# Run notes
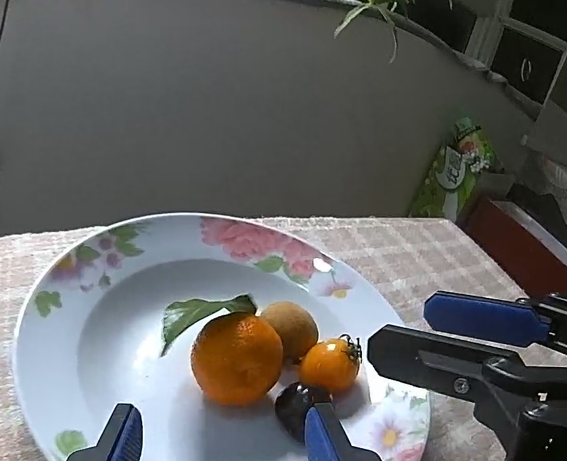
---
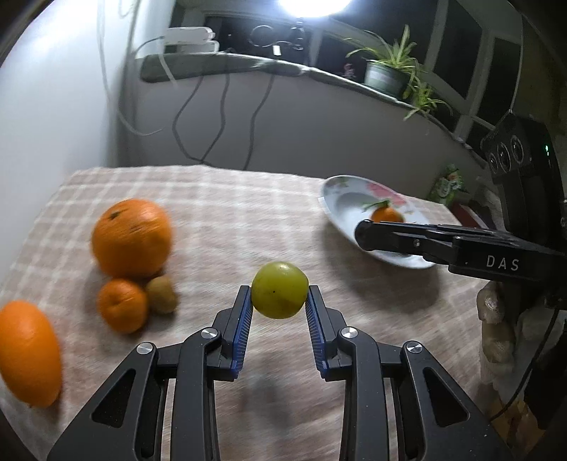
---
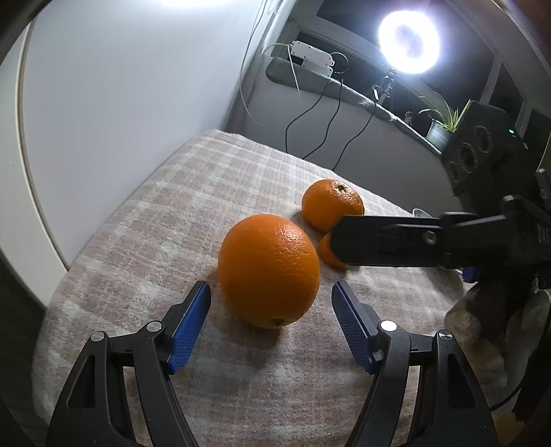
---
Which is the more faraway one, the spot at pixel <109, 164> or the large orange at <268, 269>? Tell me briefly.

The more distant is the spot at pixel <109, 164>.

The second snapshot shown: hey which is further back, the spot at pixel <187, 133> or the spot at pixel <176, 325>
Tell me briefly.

the spot at pixel <187, 133>

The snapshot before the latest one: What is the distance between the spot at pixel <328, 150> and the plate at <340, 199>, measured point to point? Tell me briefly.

About 39.3 cm apart.

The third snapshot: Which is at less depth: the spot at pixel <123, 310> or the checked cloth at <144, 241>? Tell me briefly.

The spot at pixel <123, 310>, by the look of it.

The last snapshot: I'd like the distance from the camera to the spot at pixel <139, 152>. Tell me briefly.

I'd say 18.2 cm.

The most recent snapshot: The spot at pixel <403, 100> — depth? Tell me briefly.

101.7 cm, roughly.

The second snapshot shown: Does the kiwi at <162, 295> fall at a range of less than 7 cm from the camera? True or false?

false

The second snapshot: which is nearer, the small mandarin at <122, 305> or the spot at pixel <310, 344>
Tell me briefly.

Should be the small mandarin at <122, 305>.

